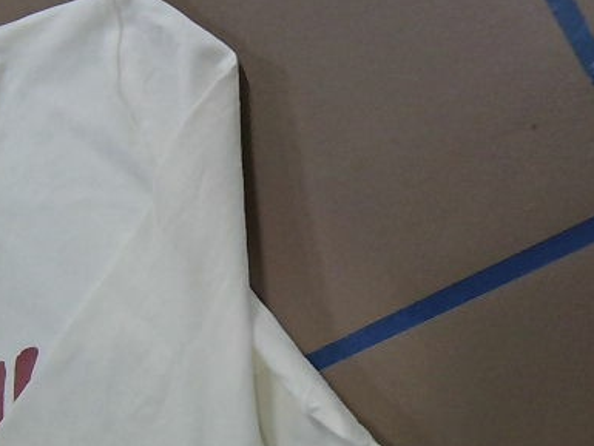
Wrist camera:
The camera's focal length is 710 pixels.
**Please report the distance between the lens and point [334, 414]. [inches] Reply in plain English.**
The depth of point [334, 414] is 13.2in.

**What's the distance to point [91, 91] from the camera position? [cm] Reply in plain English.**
The depth of point [91, 91] is 41.1cm.

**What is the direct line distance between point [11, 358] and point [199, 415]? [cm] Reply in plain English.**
In the real scene, point [11, 358] and point [199, 415] are separated by 13.8cm, point to point.

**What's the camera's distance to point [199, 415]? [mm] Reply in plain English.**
From the viewpoint of this photo, point [199, 415] is 367mm away.

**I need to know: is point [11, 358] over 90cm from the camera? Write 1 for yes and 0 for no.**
0

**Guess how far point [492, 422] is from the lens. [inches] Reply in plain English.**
The camera is separated from point [492, 422] by 12.5in.

